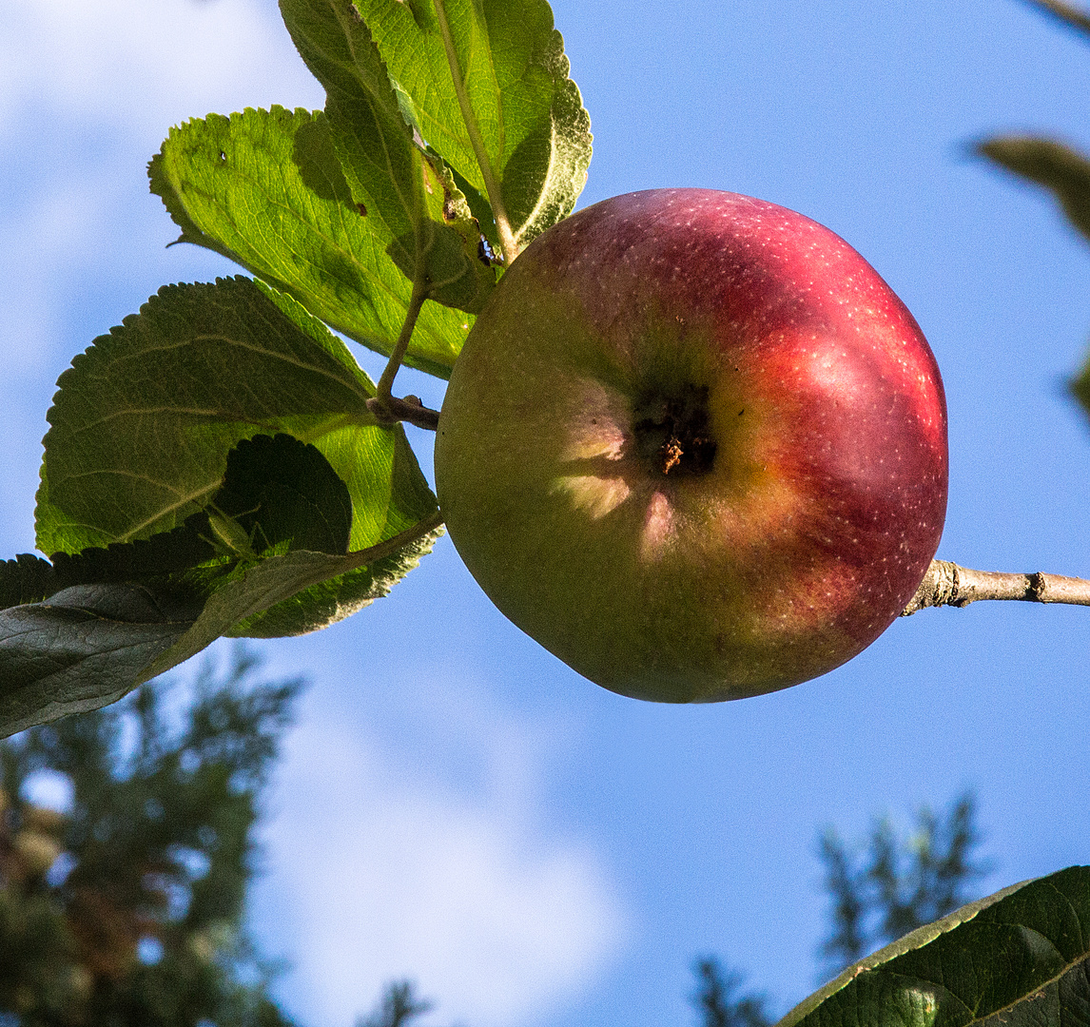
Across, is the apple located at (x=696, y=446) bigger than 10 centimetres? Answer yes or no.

no

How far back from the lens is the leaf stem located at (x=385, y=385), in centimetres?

26.8 centimetres

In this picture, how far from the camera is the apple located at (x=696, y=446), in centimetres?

23.4 centimetres

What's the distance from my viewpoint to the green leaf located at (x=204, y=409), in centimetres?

26.8 centimetres

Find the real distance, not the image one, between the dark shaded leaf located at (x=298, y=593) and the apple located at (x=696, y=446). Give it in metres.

0.077 metres

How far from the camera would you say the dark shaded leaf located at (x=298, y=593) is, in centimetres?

27.7 centimetres

